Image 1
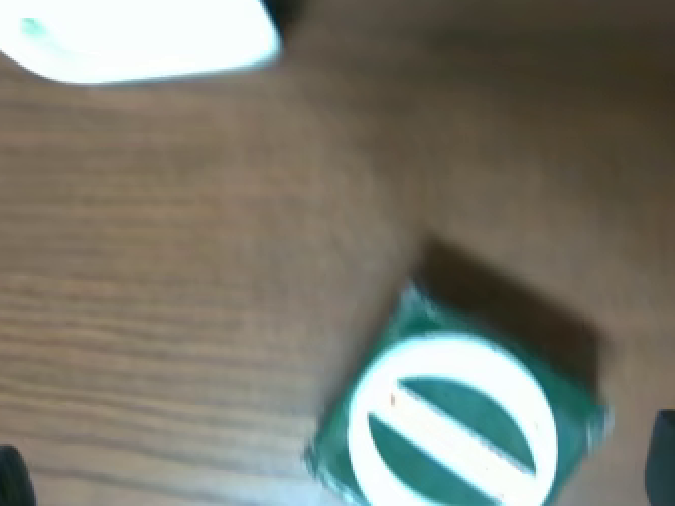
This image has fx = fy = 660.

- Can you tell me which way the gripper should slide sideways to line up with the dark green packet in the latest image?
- right
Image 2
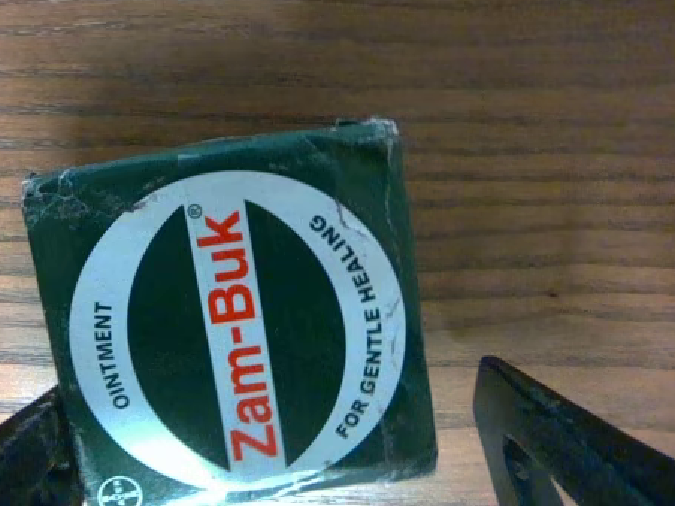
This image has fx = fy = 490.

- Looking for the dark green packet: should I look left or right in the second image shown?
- left
